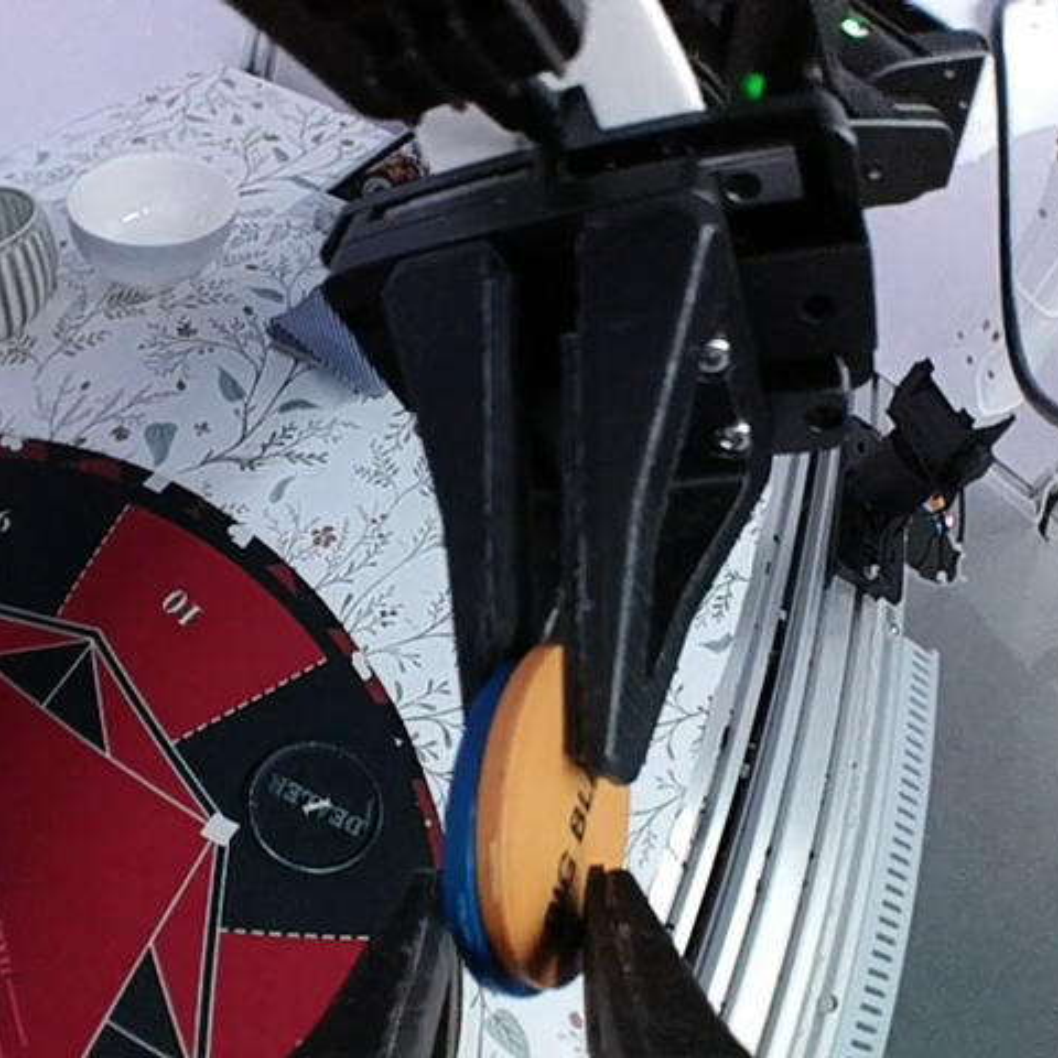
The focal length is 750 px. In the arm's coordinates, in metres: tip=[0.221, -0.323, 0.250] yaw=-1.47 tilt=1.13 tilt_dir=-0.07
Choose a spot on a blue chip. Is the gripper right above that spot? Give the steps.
Blue chip: at (459, 865)
Going straight down, the gripper lands at: (330, 970)
Offset right in the image: about -0.014 m, after correcting for the viewing angle (in raw pixels, the point is right of the landing spot)
Offset up in the image: about 0.000 m
Image right, in the arm's axes = (cos(yaw), sin(yaw)) = (cos(-1.47), sin(-1.47)) = (0.101, -0.995)
Image up, in the arm's axes = (-sin(yaw), cos(yaw)) = (0.995, 0.101)
Move = offset right * image right + offset up * image up = -0.014 * (0.101, -0.995) + 0.000 * (0.995, 0.101) = (-0.001, 0.014) m
Target = tip + move = (0.221, -0.323) + (-0.001, 0.014) = (0.220, -0.309) m
Distance to move = sqrt((-0.001)^2 + 0.014^2) = 0.014 m
Lined up (within 0.02 m)? 0.014 < 0.02, so yes
